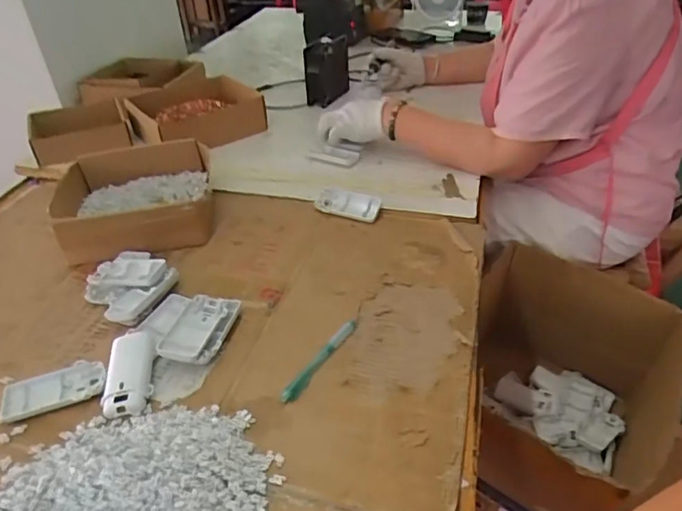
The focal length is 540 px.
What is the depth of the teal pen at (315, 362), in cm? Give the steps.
Edges: (352, 320), (283, 402)
Real size across the line of sight ≈ 11.6 cm
Size in pixels = sqrt((352 - 283)^2 + (402 - 320)^2) = 107 px
Distance from the camera = focal length * real size / size in pixels = 540 * 11.6 / 107 = 58.5 cm
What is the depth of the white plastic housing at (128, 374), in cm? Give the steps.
Edges: (139, 331), (121, 416)
Real size across the line of sight ≈ 8.9 cm
Size in pixels = sqrt((139 - 121)^2 + (416 - 331)^2) = 87 px
Distance from the camera = focal length * real size / size in pixels = 540 * 8.9 / 87 = 55.2 cm
